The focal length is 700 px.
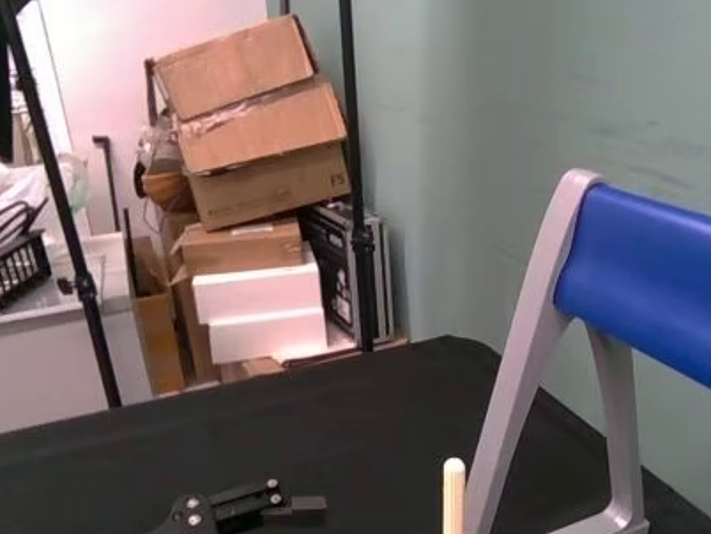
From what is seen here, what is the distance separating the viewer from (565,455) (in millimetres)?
584

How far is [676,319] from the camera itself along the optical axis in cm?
30.5

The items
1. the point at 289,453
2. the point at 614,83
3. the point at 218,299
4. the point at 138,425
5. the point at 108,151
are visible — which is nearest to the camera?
the point at 289,453

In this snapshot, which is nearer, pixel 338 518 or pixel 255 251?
pixel 338 518

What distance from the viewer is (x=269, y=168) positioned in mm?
1766

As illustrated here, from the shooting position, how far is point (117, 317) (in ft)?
3.948

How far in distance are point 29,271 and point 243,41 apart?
75.8 cm

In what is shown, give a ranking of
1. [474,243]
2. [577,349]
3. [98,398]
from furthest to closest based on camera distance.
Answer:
[474,243]
[98,398]
[577,349]

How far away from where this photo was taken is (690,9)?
2.527 ft

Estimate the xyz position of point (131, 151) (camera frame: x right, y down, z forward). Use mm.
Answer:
(-776, -401, 2525)

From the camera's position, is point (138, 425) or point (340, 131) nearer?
point (138, 425)

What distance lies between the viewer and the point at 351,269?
1.686m

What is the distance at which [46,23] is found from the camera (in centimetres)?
233.4

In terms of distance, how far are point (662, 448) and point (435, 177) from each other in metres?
0.737

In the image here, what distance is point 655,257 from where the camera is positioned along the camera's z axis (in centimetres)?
31.8

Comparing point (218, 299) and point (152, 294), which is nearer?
point (218, 299)

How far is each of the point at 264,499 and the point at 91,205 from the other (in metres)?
2.359

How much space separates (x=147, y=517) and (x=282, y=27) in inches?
54.39

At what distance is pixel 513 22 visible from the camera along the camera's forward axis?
43.50 inches

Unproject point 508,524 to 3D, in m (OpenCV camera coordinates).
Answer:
(0.116, 0.195, 0.510)

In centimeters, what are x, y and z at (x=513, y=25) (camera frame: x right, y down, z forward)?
(25.2, -38.2, 110.7)

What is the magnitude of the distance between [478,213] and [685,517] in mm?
867

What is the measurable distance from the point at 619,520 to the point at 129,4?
236.8 centimetres
